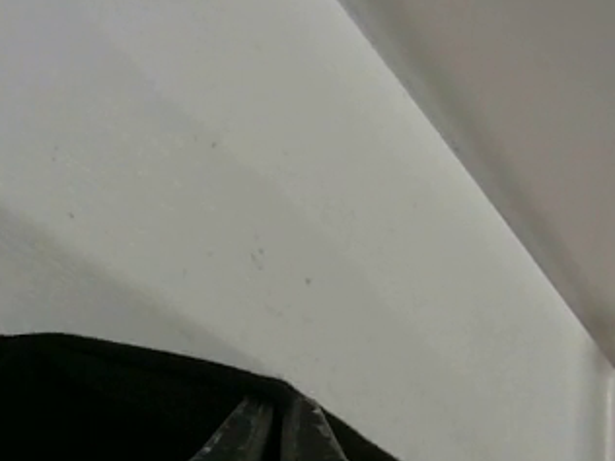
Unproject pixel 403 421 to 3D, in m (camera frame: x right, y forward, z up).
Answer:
(0.061, 0.467, -0.120)

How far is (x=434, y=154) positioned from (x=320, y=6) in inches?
5.78

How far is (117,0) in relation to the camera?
35.9 centimetres

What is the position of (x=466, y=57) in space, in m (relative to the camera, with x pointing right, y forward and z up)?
(0.114, 0.564, 0.122)

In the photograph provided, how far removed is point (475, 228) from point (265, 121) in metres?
0.250

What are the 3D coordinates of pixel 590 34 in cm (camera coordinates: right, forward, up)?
(19.0, 52.8, 13.0)

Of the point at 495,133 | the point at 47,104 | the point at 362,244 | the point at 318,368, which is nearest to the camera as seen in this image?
the point at 47,104

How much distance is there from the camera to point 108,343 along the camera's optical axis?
0.298 m

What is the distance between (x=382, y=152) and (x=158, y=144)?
7.90 inches

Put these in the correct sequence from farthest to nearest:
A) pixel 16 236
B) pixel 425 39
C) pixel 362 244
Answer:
pixel 425 39
pixel 362 244
pixel 16 236

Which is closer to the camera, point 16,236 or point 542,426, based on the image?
point 16,236

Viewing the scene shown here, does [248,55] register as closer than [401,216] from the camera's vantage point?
Yes

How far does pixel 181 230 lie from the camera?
0.357 meters

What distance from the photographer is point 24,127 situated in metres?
0.304

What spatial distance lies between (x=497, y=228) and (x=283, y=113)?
0.897 feet

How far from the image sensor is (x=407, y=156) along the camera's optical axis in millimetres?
546

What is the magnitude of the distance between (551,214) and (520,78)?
158mm

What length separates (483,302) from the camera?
59.2cm

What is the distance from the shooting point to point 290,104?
44.8 centimetres

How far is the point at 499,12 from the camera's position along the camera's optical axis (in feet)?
1.740

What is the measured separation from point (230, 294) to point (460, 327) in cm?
23.9

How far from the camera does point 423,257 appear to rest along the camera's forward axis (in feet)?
1.748

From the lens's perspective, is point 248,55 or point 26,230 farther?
point 248,55
